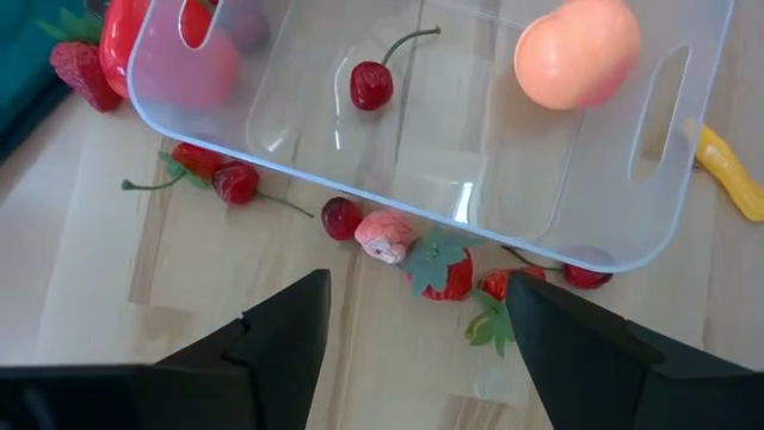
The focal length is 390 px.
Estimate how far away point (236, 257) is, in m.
0.208
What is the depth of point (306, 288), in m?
0.091
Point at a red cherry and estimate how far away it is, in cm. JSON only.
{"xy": [340, 213], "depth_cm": 19.3}
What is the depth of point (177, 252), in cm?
20.9
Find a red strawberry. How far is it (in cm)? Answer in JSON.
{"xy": [75, 63], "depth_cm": 18.9}
